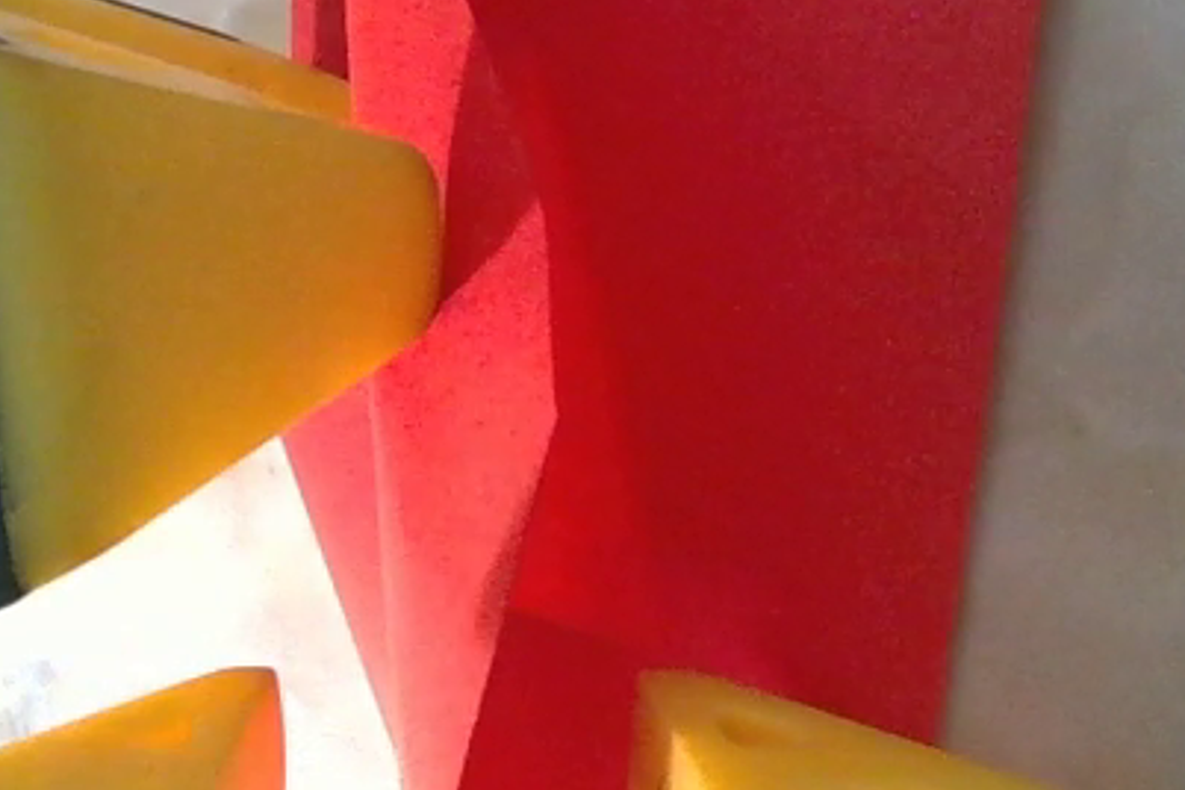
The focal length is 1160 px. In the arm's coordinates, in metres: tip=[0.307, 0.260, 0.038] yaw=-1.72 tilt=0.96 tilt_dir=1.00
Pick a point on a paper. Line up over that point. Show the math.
Paper: pixel (776, 13)
Spot straight below the gripper: (671, 647)
Gap right in the picture ≈ 0.011 m
Gap up in the picture ≈ 0.057 m
Picture right, in the arm's axes = (cos(yaw), sin(yaw)) = (cos(-1.72), sin(-1.72)) = (-0.149, -0.989)
Picture up, in the arm's axes = (-sin(yaw), cos(yaw)) = (0.989, -0.149)
Move = gap right · picture right + gap up · picture up = 0.011 · (-0.149, -0.989) + 0.057 · (0.989, -0.149) = (0.055, -0.019) m
Goal = tip + move = (0.307, 0.260) + (0.055, -0.019) = (0.362, 0.241) m
Distance to move = √(0.055² + (-0.019)²) = 0.058 m
Lined up already (within 0.02 m)? 0.058 ≥ 0.02, so no
